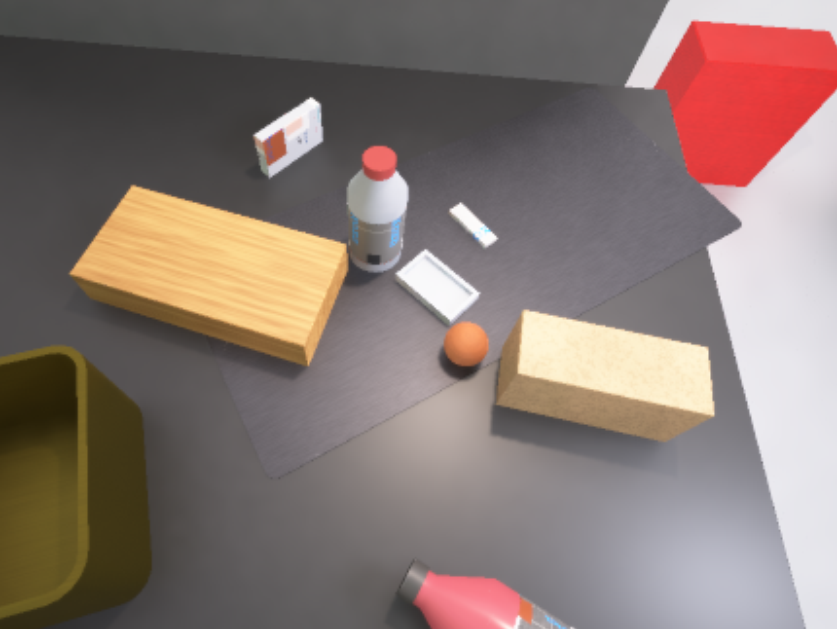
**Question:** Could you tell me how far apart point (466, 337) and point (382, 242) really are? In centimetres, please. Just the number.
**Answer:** 12.6

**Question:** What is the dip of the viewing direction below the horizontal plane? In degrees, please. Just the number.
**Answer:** 62

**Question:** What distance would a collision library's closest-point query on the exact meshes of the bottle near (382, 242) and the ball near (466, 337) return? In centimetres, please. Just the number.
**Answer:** 10.1

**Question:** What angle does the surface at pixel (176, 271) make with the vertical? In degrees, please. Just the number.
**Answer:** 90

